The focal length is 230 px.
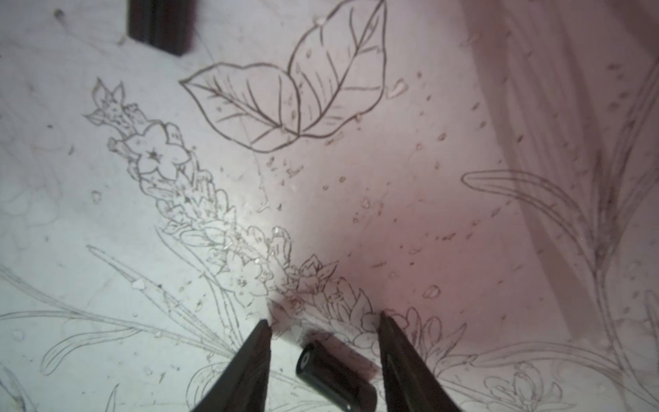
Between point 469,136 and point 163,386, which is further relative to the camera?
point 163,386

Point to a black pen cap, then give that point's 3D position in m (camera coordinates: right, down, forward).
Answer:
(334,375), at (0.002, 0.067, 0.100)

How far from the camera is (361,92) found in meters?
0.072

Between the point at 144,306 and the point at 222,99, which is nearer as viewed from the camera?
the point at 222,99

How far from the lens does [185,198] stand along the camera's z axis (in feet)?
0.277

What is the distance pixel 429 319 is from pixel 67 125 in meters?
0.150

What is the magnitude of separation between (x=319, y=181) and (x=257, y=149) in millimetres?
24

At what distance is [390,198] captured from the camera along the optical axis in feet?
0.269

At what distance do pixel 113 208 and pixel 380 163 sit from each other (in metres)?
0.101

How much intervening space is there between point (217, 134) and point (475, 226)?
0.094 meters

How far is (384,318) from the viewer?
0.093 meters

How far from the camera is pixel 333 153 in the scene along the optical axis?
0.078m

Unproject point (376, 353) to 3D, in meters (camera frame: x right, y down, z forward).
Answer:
(0.020, 0.060, 0.102)

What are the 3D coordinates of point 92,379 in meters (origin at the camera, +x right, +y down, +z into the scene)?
(-0.119, 0.082, 0.115)

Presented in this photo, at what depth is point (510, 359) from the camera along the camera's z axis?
0.330ft

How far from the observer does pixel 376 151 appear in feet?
0.253

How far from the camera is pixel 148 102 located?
0.075m
